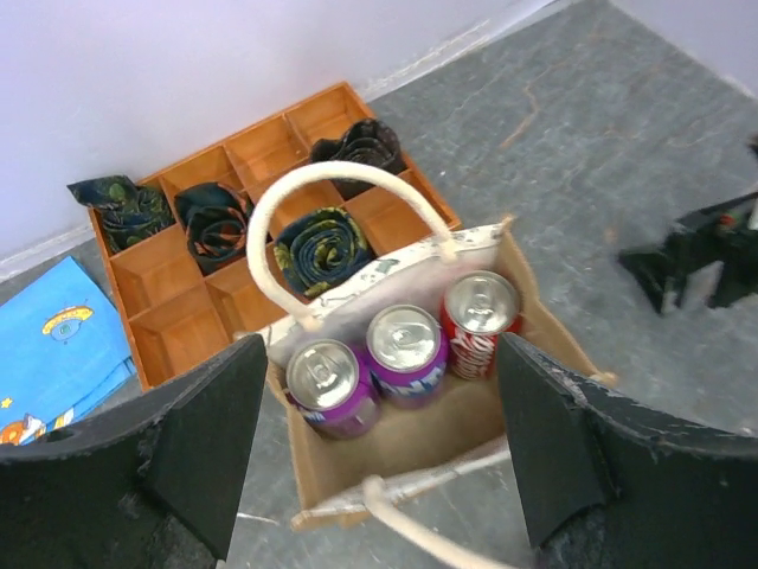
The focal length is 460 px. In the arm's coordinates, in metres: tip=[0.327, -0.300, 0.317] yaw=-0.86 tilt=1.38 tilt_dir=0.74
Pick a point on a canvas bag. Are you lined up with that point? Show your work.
Canvas bag: at (424, 447)
Where the gripper would land, going straight down: (422, 465)
Offset right in the image: about 0.003 m
Offset up in the image: about 0.016 m
Image right, in the arm's axes = (cos(yaw), sin(yaw)) = (cos(-0.86), sin(-0.86)) = (0.652, -0.758)
Image up, in the arm's axes = (-sin(yaw), cos(yaw)) = (0.758, 0.652)
Move = offset right * image right + offset up * image up = 0.003 * (0.652, -0.758) + 0.016 * (0.758, 0.652) = (0.014, 0.008) m
Target = tip + move = (0.327, -0.300) + (0.014, 0.008) = (0.341, -0.292) m
Distance to move = sqrt(0.014^2 + 0.008^2) = 0.016 m
Lined up (within 0.02 m)? 0.016 < 0.02, so yes
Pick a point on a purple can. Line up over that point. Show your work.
Purple can: at (406, 343)
Where the gripper would land, going straight down: (422, 465)
Offset right in the image: about -0.003 m
Offset up in the image: about 0.073 m
Image right, in the arm's axes = (cos(yaw), sin(yaw)) = (cos(-0.86), sin(-0.86)) = (0.652, -0.758)
Image up, in the arm's axes = (-sin(yaw), cos(yaw)) = (0.758, 0.652)
Move = offset right * image right + offset up * image up = -0.003 * (0.652, -0.758) + 0.073 * (0.758, 0.652) = (0.053, 0.050) m
Target = tip + move = (0.327, -0.300) + (0.053, 0.050) = (0.380, -0.250) m
Distance to move = sqrt(0.053^2 + 0.050^2) = 0.073 m
Lined up to begin with (within 0.02 m)? 0.073 >= 0.02, so no
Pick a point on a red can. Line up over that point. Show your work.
Red can: at (480, 302)
Where the gripper would land, going straight down: (422, 465)
Offset right in the image: about 0.054 m
Offset up in the image: about 0.103 m
Image right, in the arm's axes = (cos(yaw), sin(yaw)) = (cos(-0.86), sin(-0.86)) = (0.652, -0.758)
Image up, in the arm's axes = (-sin(yaw), cos(yaw)) = (0.758, 0.652)
Move = offset right * image right + offset up * image up = 0.054 * (0.652, -0.758) + 0.103 * (0.758, 0.652) = (0.113, 0.026) m
Target = tip + move = (0.327, -0.300) + (0.113, 0.026) = (0.440, -0.274) m
Distance to move = sqrt(0.113^2 + 0.026^2) = 0.116 m
Lined up to begin with (within 0.02 m)? 0.116 >= 0.02, so no
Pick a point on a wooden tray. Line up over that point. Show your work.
Wooden tray: at (182, 314)
Where the gripper would land, going straight down: (422, 465)
Offset right in the image: about -0.248 m
Offset up in the image: about 0.154 m
Image right, in the arm's axes = (cos(yaw), sin(yaw)) = (cos(-0.86), sin(-0.86)) = (0.652, -0.758)
Image up, in the arm's axes = (-sin(yaw), cos(yaw)) = (0.758, 0.652)
Move = offset right * image right + offset up * image up = -0.248 * (0.652, -0.758) + 0.154 * (0.758, 0.652) = (-0.045, 0.288) m
Target = tip + move = (0.327, -0.300) + (-0.045, 0.288) = (0.282, -0.012) m
Distance to move = sqrt((-0.045)^2 + 0.288^2) = 0.291 m
Lined up to begin with (within 0.02 m)? 0.291 >= 0.02, so no
